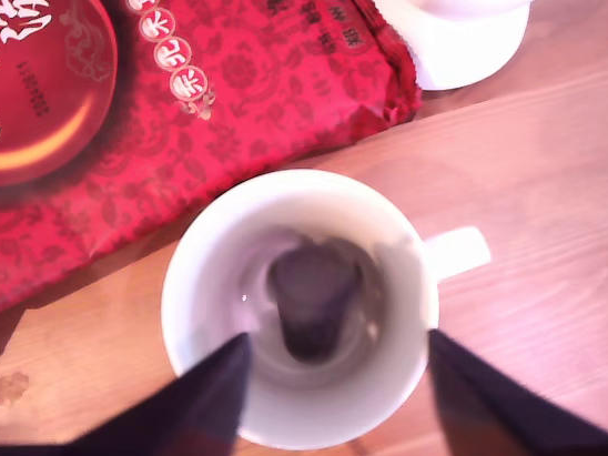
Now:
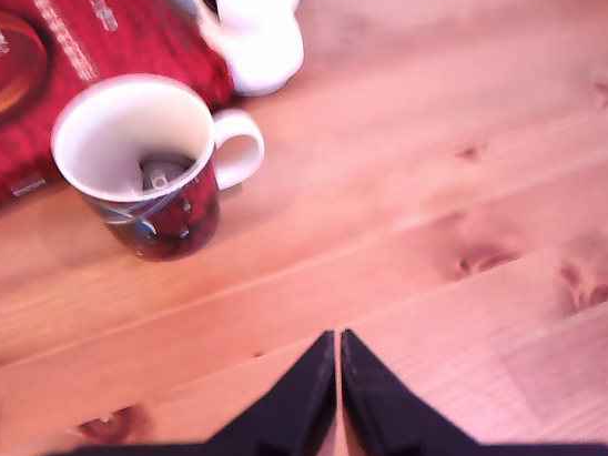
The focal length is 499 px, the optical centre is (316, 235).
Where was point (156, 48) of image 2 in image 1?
[303, 29]
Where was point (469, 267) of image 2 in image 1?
out of view
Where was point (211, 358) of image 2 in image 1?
out of view
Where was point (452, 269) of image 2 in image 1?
out of view
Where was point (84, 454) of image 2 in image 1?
on the gripper
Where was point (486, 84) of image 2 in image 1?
out of view
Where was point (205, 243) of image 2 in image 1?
hidden
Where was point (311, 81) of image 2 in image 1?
[525, 64]
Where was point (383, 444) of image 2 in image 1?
on the gripper
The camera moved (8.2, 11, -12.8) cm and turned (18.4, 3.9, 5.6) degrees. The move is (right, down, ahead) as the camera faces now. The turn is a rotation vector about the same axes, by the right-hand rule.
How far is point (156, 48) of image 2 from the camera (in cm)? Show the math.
Same point in image 1: (303, 29)
Lens distortion: small
Without the rotation = (303, 29) rotated by (-18.4, -3.9, -5.6) degrees = (260, 203)
Parallax in y = 203 - 48 = 155 px
Pixels from centre = 203 - 235 = -32 px
Depth = (focal length × move down - pixels from centre × move ahead) / parallax = (499 × 11 - (-32) × (-12.8)) / 155 = (5489 - 409.6) / 155 = 5079.4 / 155 = 32.8 cm
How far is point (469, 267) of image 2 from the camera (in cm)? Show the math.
Same point in image 1: out of view, so can't triangulate
Estimated depth ≈ 31.9 cm
